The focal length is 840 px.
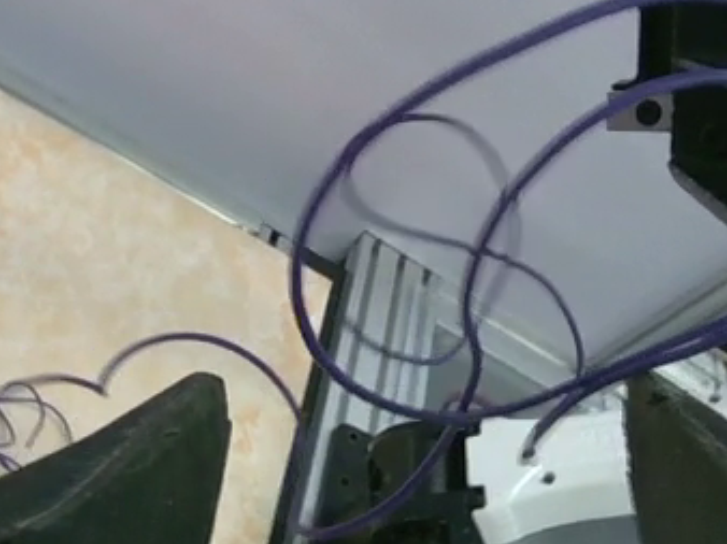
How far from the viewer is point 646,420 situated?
12.9cm

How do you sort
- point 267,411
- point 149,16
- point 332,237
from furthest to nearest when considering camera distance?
point 332,237
point 149,16
point 267,411

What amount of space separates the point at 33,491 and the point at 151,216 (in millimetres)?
601

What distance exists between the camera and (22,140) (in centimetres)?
64.4

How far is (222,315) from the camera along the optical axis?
66.1cm

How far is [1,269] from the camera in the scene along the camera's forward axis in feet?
1.885

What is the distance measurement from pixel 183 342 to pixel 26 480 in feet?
1.767

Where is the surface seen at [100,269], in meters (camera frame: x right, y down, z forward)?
(-0.190, -0.001, 0.620)

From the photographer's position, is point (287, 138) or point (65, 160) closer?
point (65, 160)

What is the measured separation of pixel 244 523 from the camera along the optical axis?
1.876ft

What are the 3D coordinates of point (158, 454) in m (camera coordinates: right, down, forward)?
(-0.027, 0.024, 0.113)

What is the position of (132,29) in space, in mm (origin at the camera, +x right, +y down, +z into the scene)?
(-185, -195, 688)

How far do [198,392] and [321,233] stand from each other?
67.4 centimetres

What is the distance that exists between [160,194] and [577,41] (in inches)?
13.85

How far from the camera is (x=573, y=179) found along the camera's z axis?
72.7 cm

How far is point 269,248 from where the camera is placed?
2.396 ft

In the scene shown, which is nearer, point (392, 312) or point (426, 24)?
point (426, 24)

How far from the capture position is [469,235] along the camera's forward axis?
0.792 metres

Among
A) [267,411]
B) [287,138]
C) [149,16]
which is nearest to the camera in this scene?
[267,411]

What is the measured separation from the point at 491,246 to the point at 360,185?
0.137 m

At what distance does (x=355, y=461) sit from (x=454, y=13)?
0.349m

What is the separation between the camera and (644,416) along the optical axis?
5.15 inches
